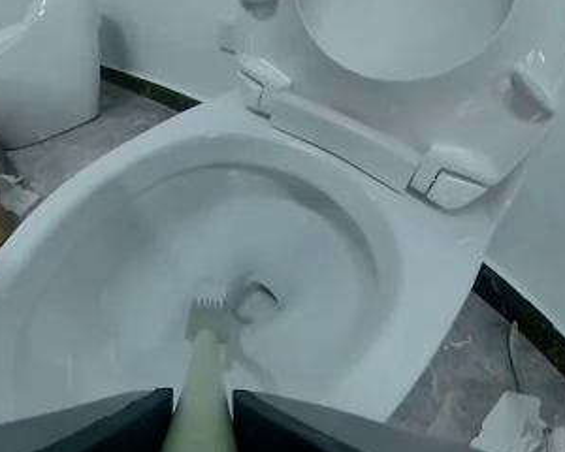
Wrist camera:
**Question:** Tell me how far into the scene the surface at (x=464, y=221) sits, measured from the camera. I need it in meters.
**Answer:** 0.294 m

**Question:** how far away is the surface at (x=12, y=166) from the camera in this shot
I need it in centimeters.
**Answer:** 78.8 cm

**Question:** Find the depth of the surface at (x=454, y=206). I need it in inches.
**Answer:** 11.1 in

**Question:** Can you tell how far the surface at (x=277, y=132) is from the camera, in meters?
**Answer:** 0.346 m

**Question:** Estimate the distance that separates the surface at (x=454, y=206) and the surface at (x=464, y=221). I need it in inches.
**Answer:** 1.1 in

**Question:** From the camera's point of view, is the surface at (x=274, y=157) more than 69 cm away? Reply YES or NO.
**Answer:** NO

